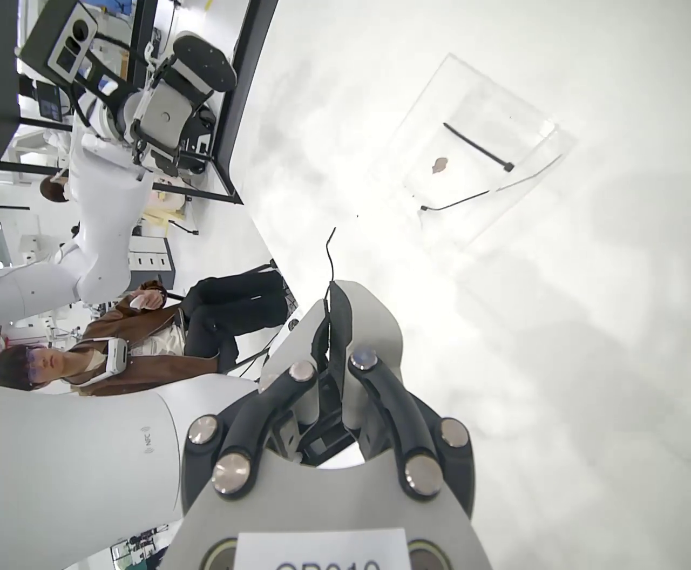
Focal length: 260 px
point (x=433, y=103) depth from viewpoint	21.8 cm
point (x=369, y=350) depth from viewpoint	8.4 cm
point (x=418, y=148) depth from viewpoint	23.1 cm
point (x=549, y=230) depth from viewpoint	16.5 cm
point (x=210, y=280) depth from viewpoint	108.2 cm
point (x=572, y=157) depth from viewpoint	15.3 cm
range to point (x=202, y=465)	6.0 cm
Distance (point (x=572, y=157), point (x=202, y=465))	23.6 cm
